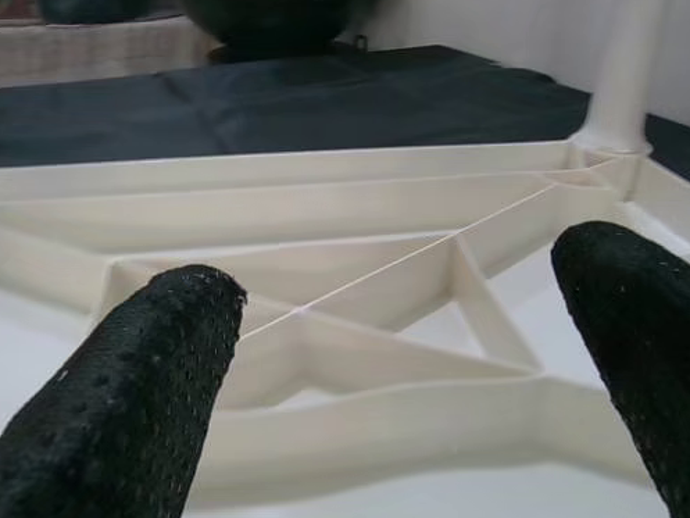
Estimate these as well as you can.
Pixel (226, 332) is at a depth of 0.10m.
Of the crossing ribs at (382, 304) and pixel (46, 68), the lower depth value goes to the crossing ribs at (382, 304).
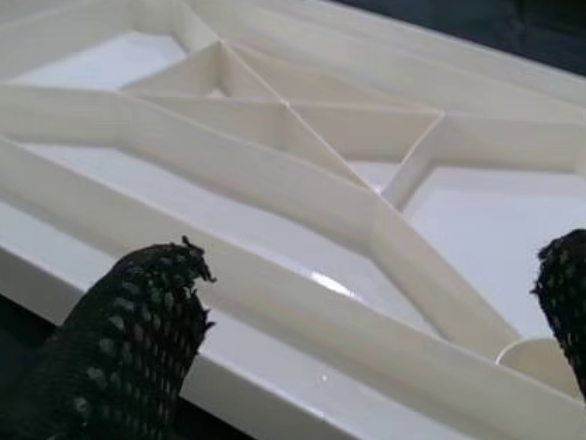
The ribbed underside at (297, 142) is at a depth of 0.28m.
Of pixel (58, 54) and pixel (465, 324), the lower depth value goes to pixel (465, 324).
